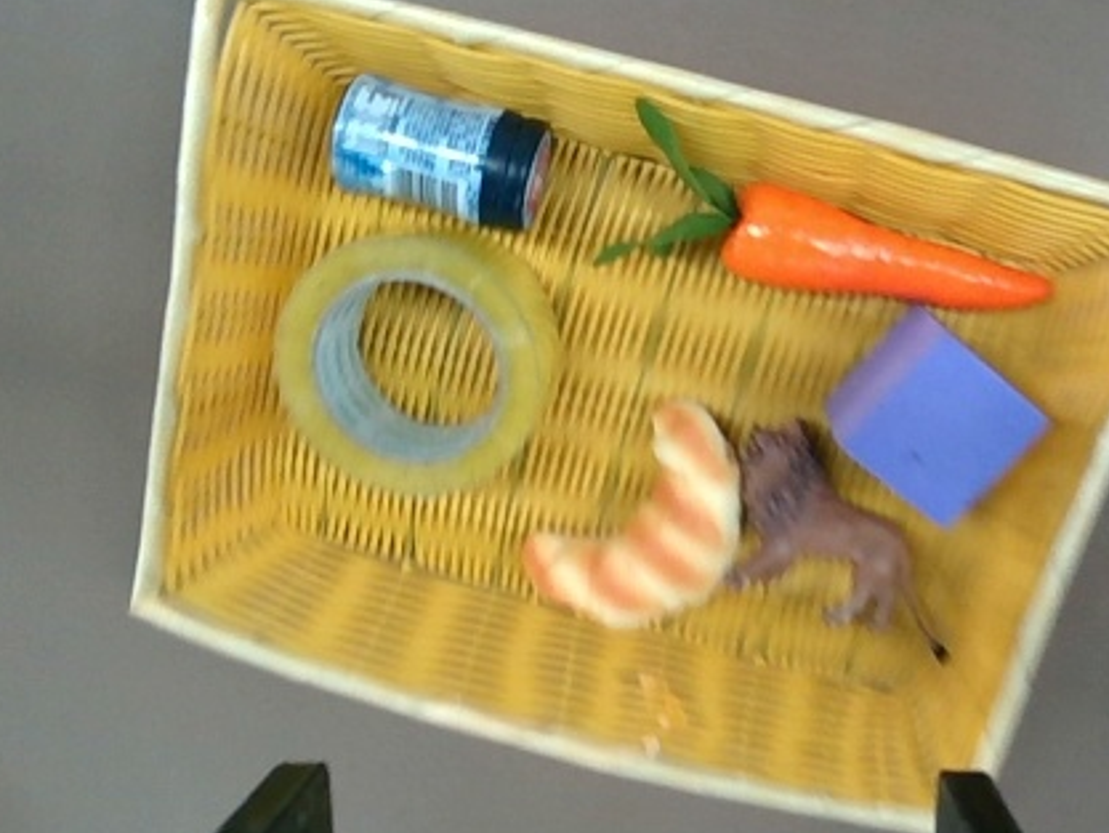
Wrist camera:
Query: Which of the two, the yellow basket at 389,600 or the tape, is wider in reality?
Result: The yellow basket
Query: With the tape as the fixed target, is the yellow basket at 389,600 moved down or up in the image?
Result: Up
